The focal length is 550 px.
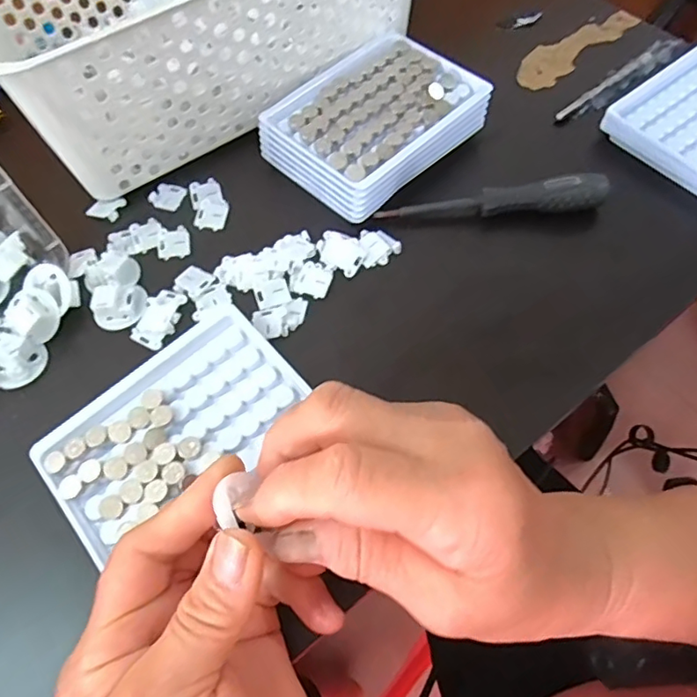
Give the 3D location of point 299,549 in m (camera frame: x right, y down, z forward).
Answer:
(-0.017, 0.071, 0.196)

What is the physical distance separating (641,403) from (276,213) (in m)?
1.051

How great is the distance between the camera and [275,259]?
0.347 meters

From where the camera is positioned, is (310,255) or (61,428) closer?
(61,428)

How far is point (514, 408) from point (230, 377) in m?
0.160

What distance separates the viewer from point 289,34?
365 millimetres

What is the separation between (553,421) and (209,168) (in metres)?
0.285

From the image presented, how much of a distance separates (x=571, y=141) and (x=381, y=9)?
165 millimetres

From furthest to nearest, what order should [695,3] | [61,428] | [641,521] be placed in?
[695,3] → [61,428] → [641,521]

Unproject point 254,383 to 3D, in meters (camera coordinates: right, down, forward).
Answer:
(-0.051, 0.019, 0.302)

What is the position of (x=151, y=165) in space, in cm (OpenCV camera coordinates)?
(-13.3, -12.4, 37.5)

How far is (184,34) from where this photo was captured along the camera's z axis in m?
0.317

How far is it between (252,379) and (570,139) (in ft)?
0.939

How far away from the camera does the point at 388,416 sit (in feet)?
0.624

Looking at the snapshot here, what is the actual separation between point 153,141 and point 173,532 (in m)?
0.263

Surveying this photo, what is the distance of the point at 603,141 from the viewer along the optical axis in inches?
15.39

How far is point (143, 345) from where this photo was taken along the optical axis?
0.328 meters

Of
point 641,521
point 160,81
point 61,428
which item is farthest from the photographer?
point 160,81

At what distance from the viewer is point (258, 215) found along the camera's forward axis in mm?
370

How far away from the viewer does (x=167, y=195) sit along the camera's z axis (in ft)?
1.259

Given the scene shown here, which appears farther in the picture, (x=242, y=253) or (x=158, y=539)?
(x=242, y=253)

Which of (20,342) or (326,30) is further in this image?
(326,30)

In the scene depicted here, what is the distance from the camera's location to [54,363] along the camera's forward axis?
325 mm
